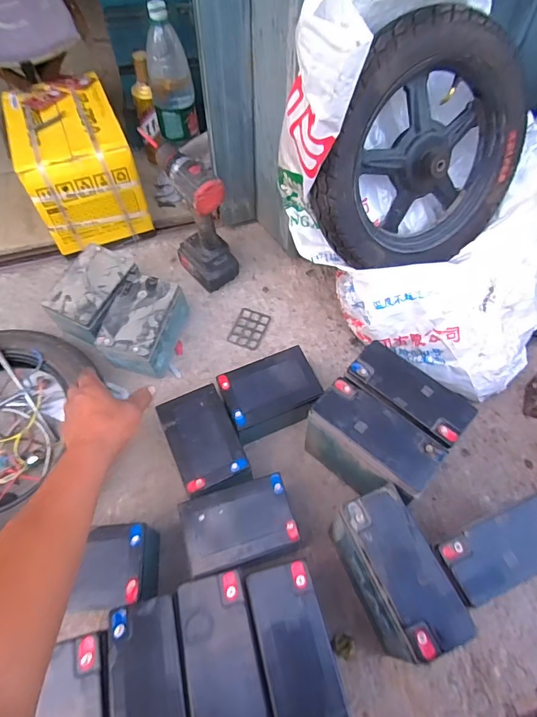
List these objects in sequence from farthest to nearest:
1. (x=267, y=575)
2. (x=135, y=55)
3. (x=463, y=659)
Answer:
(x=135, y=55)
(x=463, y=659)
(x=267, y=575)

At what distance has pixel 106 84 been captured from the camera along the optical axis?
1.40 m

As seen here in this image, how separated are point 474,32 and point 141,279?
60.2cm

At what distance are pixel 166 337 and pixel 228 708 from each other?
1.697ft

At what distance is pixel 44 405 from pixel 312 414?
18.55 inches

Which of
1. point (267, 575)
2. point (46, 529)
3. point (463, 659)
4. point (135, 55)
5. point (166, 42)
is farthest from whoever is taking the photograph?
point (135, 55)

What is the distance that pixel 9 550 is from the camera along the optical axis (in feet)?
1.02

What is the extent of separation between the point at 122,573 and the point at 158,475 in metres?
0.18

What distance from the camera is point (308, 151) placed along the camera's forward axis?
1.792ft

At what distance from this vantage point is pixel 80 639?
17.80 inches

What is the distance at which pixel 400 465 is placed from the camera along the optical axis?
0.55m

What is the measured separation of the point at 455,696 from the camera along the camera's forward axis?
1.900 feet

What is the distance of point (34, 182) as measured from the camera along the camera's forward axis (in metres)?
0.73

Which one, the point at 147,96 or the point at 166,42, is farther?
the point at 147,96

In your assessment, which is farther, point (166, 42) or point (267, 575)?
point (166, 42)

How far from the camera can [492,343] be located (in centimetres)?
69.3

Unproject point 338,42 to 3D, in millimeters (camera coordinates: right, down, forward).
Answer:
(68, -308, 417)

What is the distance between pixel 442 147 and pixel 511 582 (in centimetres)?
59.6

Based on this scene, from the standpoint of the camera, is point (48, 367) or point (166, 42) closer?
point (48, 367)

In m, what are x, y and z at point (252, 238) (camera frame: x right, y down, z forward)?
(-0.035, -0.260, 0.923)

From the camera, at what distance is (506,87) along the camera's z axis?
61.3cm

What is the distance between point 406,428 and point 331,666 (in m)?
0.29

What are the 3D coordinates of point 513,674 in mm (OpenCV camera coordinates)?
(338, 436, 589)
